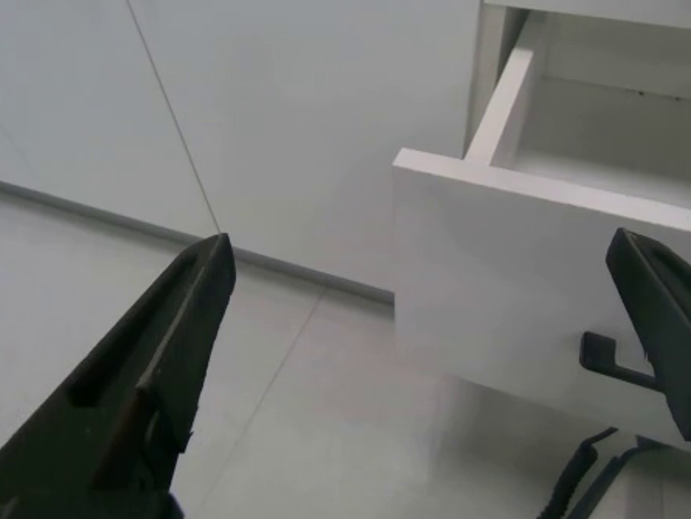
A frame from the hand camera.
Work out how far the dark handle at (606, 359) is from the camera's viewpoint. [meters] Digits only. 0.323
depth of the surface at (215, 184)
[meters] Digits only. 0.792
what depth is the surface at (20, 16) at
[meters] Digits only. 0.692
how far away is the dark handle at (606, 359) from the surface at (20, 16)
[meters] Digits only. 0.794
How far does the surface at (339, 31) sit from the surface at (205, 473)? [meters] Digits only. 0.648
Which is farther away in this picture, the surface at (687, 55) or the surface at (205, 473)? surface at (205, 473)
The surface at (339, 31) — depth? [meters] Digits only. 0.518
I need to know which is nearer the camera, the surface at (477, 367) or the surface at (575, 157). surface at (477, 367)
